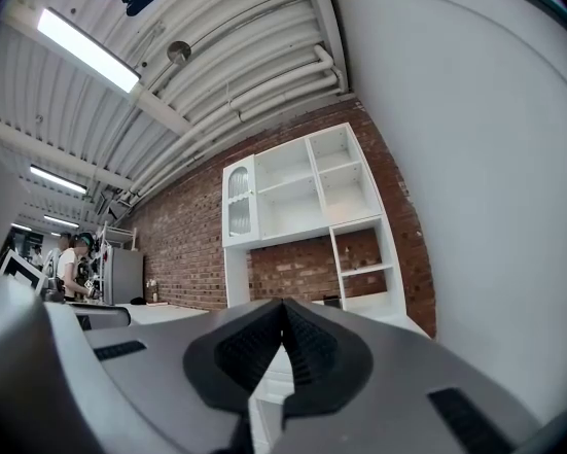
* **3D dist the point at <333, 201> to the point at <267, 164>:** 586 millimeters
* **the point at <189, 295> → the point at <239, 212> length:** 1190 millimeters
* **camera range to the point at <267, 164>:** 1161 millimeters
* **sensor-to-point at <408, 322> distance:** 477 millimeters
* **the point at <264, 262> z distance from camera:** 1210 millimeters
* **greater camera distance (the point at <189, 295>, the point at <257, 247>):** the point at <189, 295>
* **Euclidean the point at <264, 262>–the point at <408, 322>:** 988 millimeters
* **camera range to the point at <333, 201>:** 1042 millimeters
